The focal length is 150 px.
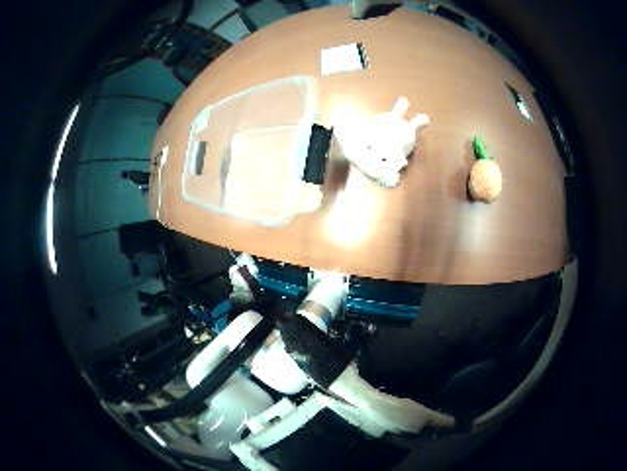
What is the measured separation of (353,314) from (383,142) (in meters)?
0.49

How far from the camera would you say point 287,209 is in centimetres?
23.7

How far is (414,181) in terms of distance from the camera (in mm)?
298

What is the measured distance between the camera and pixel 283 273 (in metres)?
0.54

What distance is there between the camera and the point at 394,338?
107.8cm

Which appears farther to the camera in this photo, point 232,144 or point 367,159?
point 232,144

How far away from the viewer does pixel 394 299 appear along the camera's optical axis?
38.9 centimetres

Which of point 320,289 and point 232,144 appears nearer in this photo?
point 320,289

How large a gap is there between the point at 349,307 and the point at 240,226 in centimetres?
49.6

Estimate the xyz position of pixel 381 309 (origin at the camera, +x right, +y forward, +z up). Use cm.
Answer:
(22.3, 40.8, -24.7)

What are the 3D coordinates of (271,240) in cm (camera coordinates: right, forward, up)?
(-13.4, 49.0, -3.0)

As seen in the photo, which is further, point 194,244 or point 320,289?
point 194,244

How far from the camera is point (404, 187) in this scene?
310 mm

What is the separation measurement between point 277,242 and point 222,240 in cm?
31.5

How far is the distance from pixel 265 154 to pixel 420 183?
18.07 inches

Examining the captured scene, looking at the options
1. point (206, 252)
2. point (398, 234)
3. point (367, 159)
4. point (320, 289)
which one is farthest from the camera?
point (206, 252)

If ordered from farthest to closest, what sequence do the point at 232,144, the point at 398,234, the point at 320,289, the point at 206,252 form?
the point at 206,252, the point at 232,144, the point at 320,289, the point at 398,234

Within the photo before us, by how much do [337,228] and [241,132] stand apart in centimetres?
48.8

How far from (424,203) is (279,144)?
1.444ft

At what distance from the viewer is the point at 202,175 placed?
439 mm

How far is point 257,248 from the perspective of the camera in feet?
1.71

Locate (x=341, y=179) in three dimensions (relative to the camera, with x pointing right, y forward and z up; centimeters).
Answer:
(8.1, 36.8, 13.6)

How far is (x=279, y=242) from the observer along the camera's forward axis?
47.8cm
